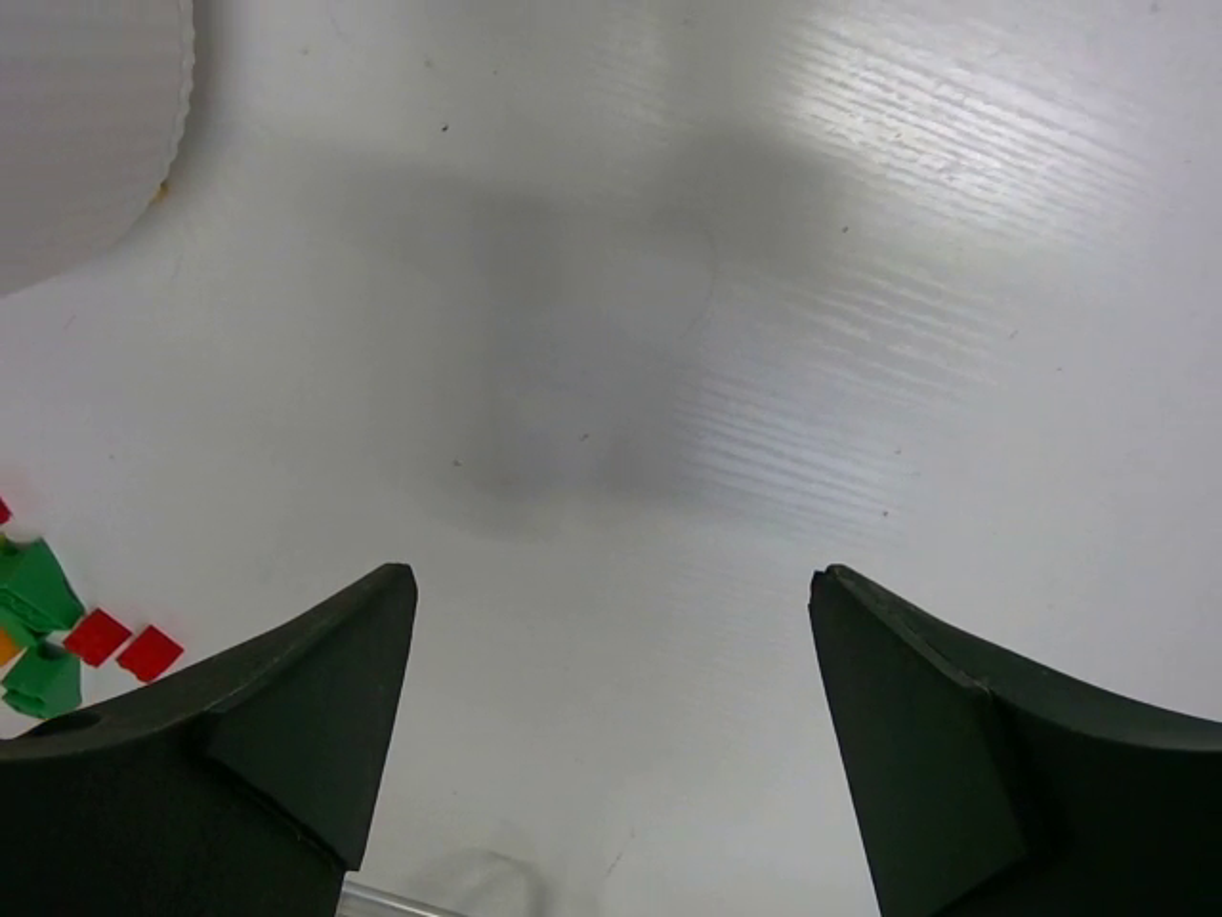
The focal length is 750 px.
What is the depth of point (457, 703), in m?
0.280
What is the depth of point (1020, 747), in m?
0.072
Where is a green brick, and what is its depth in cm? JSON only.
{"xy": [35, 593], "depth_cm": 26.4}
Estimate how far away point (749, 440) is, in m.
0.213
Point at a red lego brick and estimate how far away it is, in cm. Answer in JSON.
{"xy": [100, 635], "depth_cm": 27.8}
